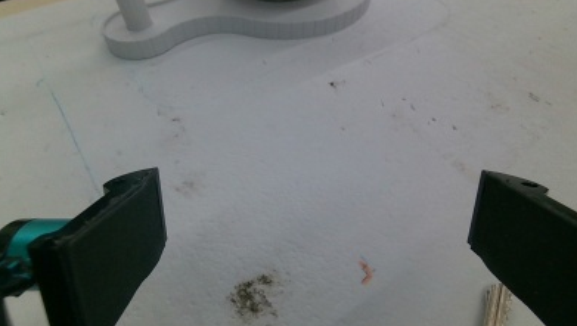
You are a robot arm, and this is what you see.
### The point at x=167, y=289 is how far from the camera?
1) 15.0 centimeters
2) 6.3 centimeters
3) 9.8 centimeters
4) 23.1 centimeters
1

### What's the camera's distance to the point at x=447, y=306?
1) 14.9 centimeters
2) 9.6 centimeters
1

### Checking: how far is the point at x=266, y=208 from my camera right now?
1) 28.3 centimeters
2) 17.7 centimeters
2

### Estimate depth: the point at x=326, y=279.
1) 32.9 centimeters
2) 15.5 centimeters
2

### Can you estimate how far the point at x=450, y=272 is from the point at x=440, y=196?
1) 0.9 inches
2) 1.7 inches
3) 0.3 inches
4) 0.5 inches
2

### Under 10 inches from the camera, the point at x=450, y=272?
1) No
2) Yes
2

